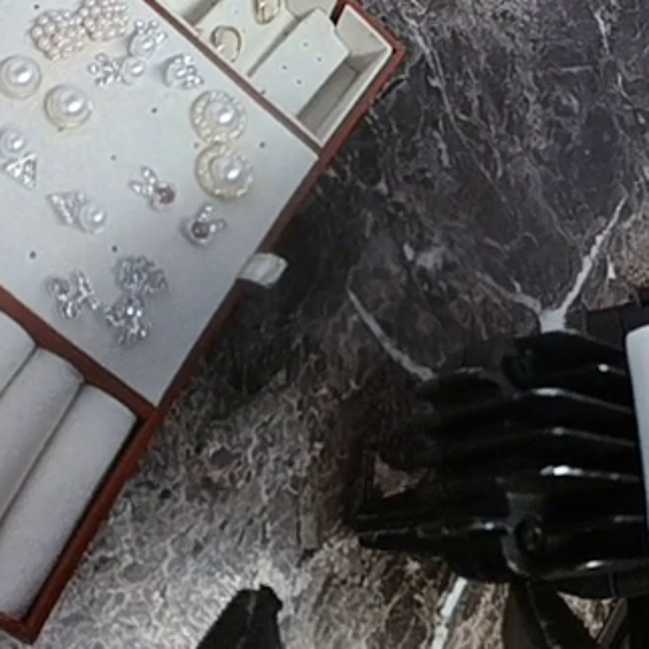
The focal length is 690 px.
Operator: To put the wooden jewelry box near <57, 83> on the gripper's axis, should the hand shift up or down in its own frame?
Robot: up
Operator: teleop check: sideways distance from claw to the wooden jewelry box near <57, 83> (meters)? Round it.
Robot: 0.08 meters left
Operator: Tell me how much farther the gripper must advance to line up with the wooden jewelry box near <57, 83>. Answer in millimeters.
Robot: approximately 98 millimeters
